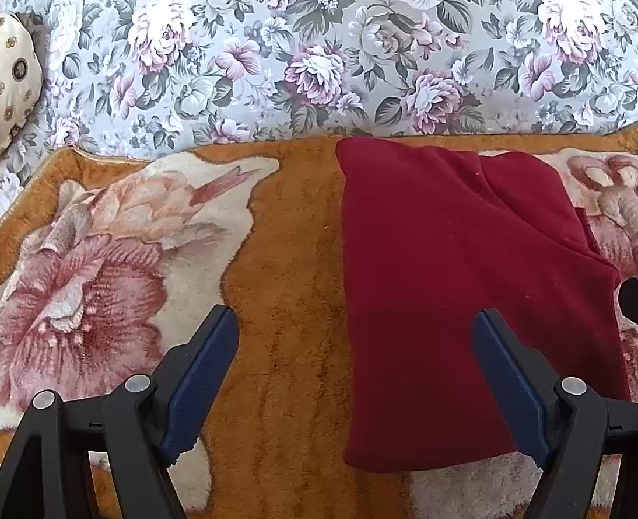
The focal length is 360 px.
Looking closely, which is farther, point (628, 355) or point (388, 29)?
point (388, 29)

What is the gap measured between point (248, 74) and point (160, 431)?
1.505 ft

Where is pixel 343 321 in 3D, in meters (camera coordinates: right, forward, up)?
(0.018, 0.266, -0.047)

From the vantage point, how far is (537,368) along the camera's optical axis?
7.6 cm

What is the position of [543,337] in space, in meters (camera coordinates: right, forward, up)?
(0.118, 0.163, -0.045)

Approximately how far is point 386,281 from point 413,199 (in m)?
0.070

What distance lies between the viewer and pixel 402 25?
37.5 centimetres

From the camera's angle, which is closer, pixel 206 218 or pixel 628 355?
pixel 628 355

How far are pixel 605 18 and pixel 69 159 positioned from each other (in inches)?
34.49

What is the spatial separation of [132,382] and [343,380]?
17.8cm

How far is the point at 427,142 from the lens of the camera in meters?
0.432

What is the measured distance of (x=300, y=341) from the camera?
262 mm

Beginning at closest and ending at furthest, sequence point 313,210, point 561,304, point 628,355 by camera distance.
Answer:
point 561,304 < point 628,355 < point 313,210

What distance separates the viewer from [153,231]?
14.50 inches

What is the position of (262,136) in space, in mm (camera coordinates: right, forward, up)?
(-81, 476, 169)

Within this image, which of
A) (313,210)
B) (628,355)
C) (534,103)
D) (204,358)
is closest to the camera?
(204,358)

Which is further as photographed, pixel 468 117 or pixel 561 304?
pixel 468 117

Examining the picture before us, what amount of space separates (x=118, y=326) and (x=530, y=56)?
569 mm

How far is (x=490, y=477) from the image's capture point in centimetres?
17.4

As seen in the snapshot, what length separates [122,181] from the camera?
43.0cm

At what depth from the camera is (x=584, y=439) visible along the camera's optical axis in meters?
0.051

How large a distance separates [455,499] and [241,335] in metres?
0.192

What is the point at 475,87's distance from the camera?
396mm
